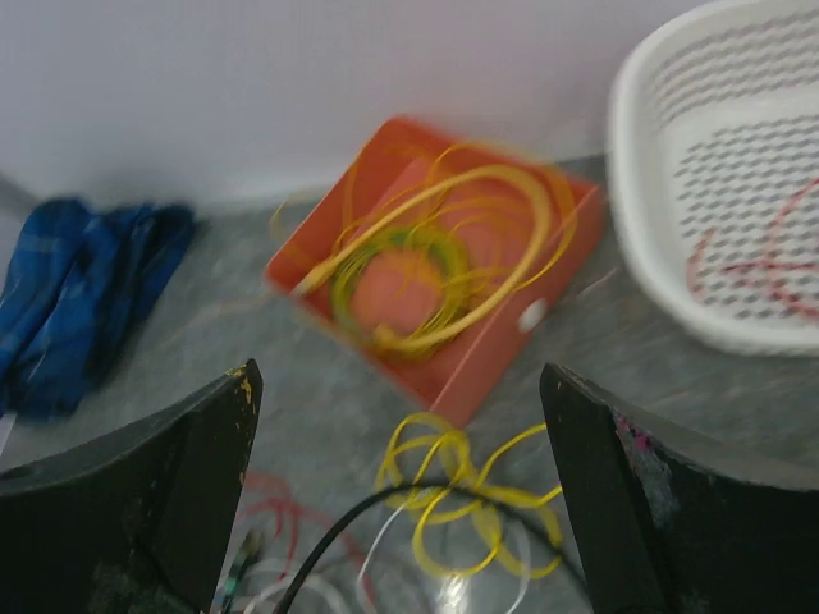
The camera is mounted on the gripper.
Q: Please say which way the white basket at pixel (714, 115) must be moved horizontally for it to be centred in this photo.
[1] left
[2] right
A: 1
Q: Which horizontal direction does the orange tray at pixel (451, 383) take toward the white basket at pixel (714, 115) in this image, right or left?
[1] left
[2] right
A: 2
